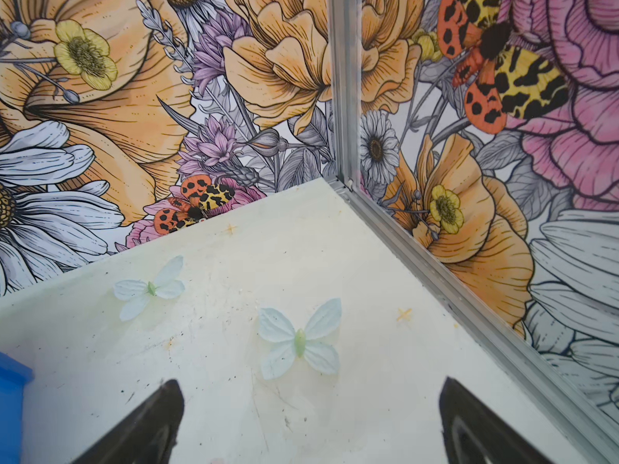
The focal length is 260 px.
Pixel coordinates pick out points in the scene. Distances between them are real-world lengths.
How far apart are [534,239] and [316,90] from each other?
377 millimetres

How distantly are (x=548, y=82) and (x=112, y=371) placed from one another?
1.622ft

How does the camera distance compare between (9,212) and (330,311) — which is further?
(9,212)

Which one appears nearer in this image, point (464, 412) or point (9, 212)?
point (464, 412)

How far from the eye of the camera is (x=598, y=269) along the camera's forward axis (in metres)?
0.21

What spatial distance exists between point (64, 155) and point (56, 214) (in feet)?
0.32

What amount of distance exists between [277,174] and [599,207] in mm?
439

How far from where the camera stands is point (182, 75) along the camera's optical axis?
0.37 m

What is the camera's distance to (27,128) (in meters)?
0.34

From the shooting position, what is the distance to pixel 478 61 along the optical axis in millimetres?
254

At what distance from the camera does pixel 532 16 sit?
0.21 meters

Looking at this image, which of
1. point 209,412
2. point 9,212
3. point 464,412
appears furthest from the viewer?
point 9,212

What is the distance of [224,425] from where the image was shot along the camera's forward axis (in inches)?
9.45

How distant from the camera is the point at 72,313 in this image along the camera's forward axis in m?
0.36

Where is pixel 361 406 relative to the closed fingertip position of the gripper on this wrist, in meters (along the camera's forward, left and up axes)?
(0.144, -0.049, -0.099)

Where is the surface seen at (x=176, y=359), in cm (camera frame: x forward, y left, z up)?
(29.1, 15.0, -13.6)

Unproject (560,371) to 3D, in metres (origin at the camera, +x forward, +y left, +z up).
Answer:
(0.264, -0.263, -0.136)

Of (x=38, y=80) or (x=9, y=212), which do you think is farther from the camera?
(x=9, y=212)

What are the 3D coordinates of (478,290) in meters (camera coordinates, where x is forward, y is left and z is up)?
(0.343, -0.226, -0.074)

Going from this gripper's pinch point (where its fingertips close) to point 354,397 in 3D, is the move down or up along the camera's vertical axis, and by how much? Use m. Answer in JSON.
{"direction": "down", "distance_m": 0.095}

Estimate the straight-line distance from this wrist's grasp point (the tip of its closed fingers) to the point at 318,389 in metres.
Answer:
0.18

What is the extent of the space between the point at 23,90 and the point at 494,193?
21.87 inches

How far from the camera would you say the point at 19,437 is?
24.6 cm

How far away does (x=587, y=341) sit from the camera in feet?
0.77

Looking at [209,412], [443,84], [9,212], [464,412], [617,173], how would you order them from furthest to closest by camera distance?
[9,212] → [443,84] → [209,412] → [617,173] → [464,412]

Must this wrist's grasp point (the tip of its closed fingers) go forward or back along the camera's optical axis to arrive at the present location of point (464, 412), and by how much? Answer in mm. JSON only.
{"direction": "back", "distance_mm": 17}

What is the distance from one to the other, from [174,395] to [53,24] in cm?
42.0
